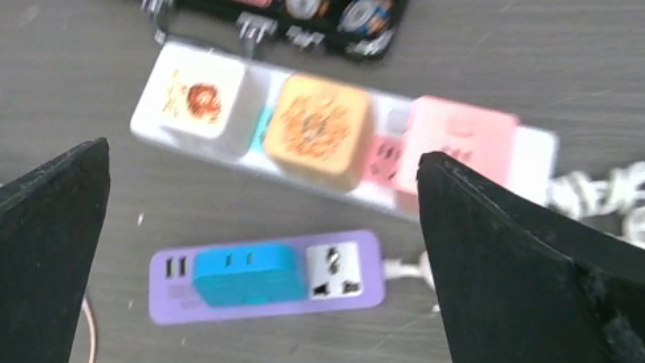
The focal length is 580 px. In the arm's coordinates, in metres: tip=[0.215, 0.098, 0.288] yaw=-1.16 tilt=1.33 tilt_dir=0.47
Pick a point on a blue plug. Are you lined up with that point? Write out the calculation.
Blue plug: at (251, 274)
Where the gripper would land if lowered vertically: (358, 286)
Error right in the image ≈ -0.055 m
Error up in the image ≈ 0.001 m
Image right, in the arm's axes = (cos(yaw), sin(yaw)) = (cos(-1.16), sin(-1.16)) = (0.399, -0.917)
Image up, in the arm's axes = (-sin(yaw), cos(yaw)) = (0.917, 0.399)
Move = error right · image right + error up · image up = -0.055 · (0.399, -0.917) + 0.001 · (0.917, 0.399) = (-0.021, 0.051) m
Target = tip + move = (0.215, 0.098) + (-0.021, 0.051) = (0.194, 0.149) m
Length of the move = √((-0.021)² + 0.051²) = 0.055 m
Lined up (within 0.02 m)? 0.055 ≥ 0.02, so no
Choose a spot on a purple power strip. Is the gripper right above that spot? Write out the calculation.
Purple power strip: at (177, 307)
Where the gripper would land if lowered vertically: (358, 286)
Error right in the image ≈ -0.121 m
Error up in the image ≈ -0.012 m
Image right, in the arm's axes = (cos(yaw), sin(yaw)) = (cos(-1.16), sin(-1.16)) = (0.399, -0.917)
Image up, in the arm's axes = (-sin(yaw), cos(yaw)) = (0.917, 0.399)
Move = error right · image right + error up · image up = -0.121 · (0.399, -0.917) + (-0.012) · (0.917, 0.399) = (-0.059, 0.106) m
Target = tip + move = (0.215, 0.098) + (-0.059, 0.106) = (0.156, 0.204) m
Length of the move = √((-0.059)² + 0.106²) = 0.121 m
Lined up (within 0.02 m)? 0.121 ≥ 0.02, so no
